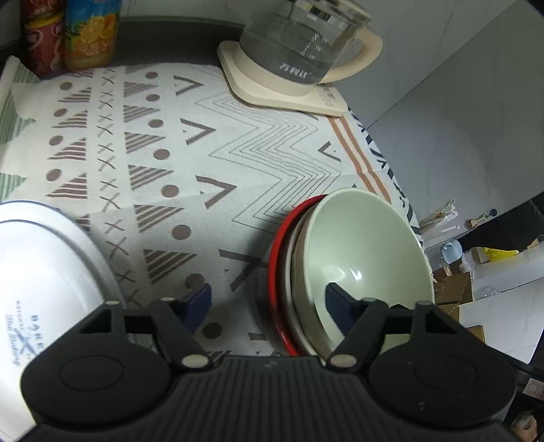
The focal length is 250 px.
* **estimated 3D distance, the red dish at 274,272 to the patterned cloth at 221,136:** 194 mm
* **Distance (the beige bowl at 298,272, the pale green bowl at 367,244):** 98 mm
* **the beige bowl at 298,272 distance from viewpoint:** 148 mm
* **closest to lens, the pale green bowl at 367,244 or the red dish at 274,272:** the red dish
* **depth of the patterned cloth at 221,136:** 284 mm
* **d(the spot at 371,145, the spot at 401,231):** 296 mm
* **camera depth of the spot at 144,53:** 272 mm
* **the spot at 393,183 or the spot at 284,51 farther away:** the spot at 393,183
